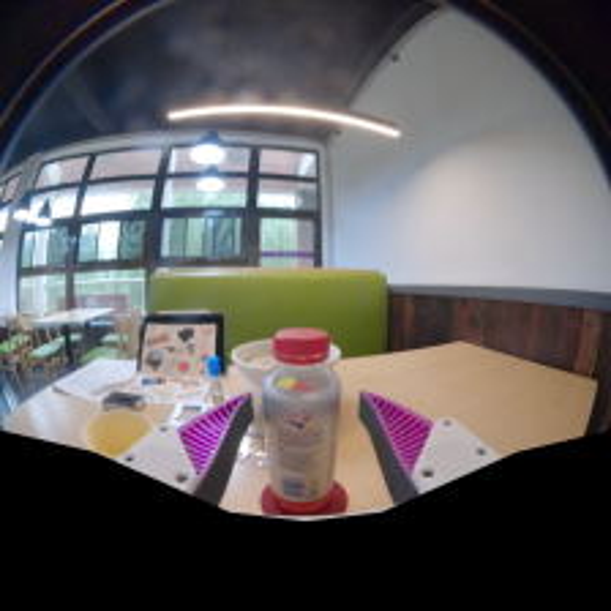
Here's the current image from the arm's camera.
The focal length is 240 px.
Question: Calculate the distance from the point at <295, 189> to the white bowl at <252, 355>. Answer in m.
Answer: 3.342 m.

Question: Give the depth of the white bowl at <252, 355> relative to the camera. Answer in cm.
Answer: 50.2 cm.

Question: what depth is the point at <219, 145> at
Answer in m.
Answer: 1.645 m.

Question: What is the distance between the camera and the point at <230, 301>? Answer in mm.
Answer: 1222 mm.

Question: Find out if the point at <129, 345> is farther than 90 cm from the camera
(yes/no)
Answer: Yes.

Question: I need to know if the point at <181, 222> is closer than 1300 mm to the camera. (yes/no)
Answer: No.

